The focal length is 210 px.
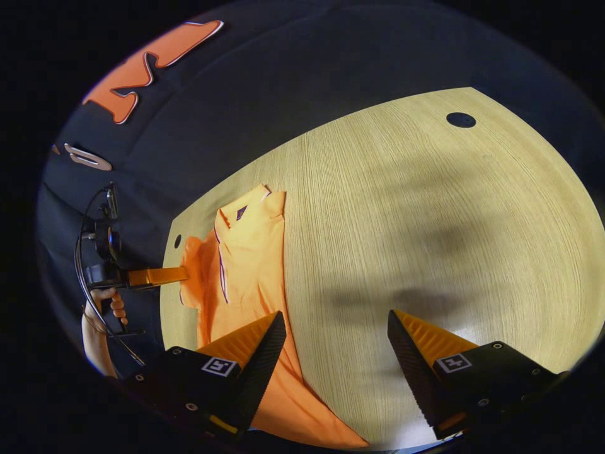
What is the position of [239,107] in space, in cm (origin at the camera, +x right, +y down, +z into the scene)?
(-13.8, -27.3, 33.1)

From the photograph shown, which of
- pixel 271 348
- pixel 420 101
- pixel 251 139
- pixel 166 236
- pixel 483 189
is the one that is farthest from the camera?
pixel 166 236

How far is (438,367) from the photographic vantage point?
0.05 meters

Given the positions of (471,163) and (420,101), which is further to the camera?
(420,101)

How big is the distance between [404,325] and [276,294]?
0.20 meters

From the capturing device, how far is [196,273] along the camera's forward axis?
0.41 m

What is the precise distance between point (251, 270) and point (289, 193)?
167mm

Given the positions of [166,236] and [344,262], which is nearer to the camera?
[344,262]

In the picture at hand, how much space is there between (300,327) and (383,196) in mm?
226

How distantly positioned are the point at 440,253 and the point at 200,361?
0.23m

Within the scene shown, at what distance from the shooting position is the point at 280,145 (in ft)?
1.56

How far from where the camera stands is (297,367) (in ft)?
0.68

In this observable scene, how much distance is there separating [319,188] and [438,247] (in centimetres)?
21.1

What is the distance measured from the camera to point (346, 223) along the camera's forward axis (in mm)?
267

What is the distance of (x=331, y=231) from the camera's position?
0.27m

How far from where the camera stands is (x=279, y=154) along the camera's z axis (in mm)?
456

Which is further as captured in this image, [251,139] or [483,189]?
[251,139]

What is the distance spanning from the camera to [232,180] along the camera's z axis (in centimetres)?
53.8

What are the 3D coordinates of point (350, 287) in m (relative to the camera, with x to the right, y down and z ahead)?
(0.055, 0.080, 0.223)

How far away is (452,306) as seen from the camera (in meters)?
0.15

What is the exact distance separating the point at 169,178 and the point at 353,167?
0.53m

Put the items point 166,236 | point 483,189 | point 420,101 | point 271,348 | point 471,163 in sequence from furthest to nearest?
point 166,236, point 420,101, point 471,163, point 483,189, point 271,348

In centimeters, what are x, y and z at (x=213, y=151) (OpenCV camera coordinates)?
(-23.1, -21.4, 44.7)
